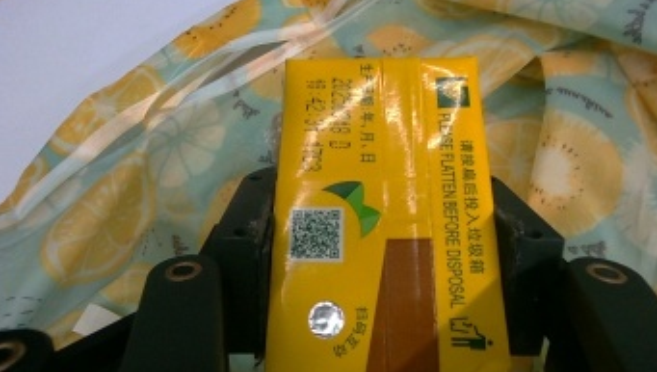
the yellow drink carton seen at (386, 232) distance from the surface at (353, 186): 0.9 cm
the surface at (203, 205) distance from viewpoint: 17.2 cm
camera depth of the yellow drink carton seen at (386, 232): 6.9 cm
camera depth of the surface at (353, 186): 7.1 cm
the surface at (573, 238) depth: 13.6 cm
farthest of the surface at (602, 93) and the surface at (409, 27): The surface at (409, 27)
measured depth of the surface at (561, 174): 14.6 cm
